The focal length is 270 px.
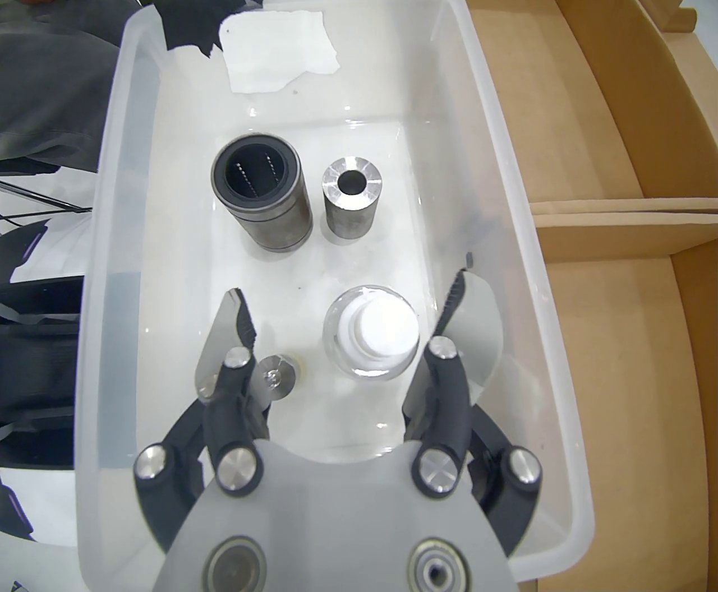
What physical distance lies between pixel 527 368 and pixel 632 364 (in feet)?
0.551

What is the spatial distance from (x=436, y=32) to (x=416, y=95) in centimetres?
4.8

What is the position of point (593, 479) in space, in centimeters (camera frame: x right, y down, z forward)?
(18.0, 14.3, 17.7)

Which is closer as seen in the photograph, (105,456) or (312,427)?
(105,456)

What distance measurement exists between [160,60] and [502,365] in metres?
0.273

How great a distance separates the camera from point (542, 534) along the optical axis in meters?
0.097

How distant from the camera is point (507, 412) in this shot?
130mm

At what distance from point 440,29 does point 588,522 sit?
0.864 ft

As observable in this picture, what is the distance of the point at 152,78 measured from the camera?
15.4cm

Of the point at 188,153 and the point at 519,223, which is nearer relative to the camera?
the point at 519,223

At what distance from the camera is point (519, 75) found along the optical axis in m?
0.246

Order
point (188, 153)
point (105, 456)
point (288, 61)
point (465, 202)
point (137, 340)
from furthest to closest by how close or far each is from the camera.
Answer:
point (188, 153)
point (288, 61)
point (465, 202)
point (137, 340)
point (105, 456)

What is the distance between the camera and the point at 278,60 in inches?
7.01

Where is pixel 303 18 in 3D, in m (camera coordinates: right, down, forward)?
(-0.028, -0.164, 0.154)

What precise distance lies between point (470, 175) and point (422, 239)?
0.243ft

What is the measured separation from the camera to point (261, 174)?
177 millimetres

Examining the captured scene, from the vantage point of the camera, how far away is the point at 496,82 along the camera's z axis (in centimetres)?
24.4

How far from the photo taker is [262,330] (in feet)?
0.659

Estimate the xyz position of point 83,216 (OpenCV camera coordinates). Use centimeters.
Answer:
(-49.5, -12.8, 47.2)

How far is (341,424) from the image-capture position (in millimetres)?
189

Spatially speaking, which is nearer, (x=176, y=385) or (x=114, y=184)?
(x=114, y=184)

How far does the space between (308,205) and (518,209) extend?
0.130 meters

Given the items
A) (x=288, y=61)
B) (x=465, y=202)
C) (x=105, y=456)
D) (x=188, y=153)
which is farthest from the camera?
(x=188, y=153)
